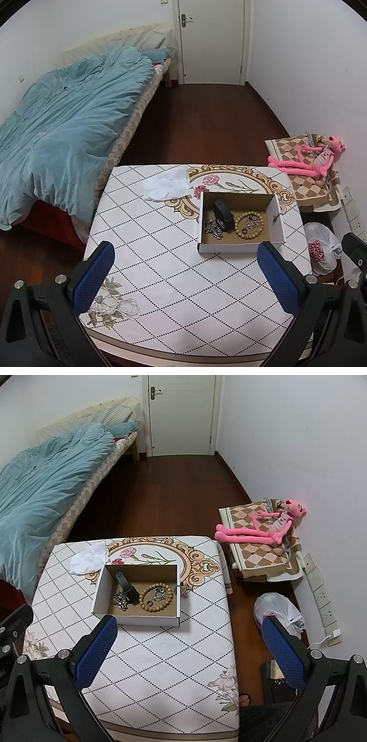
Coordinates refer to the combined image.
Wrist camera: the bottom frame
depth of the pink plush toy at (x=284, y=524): 71.9 centimeters
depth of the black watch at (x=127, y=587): 36.3 centimeters
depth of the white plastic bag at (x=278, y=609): 67.1 centimeters
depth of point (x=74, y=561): 45.4 centimeters
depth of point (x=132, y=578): 41.0 centimeters
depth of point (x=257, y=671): 62.8 centimeters
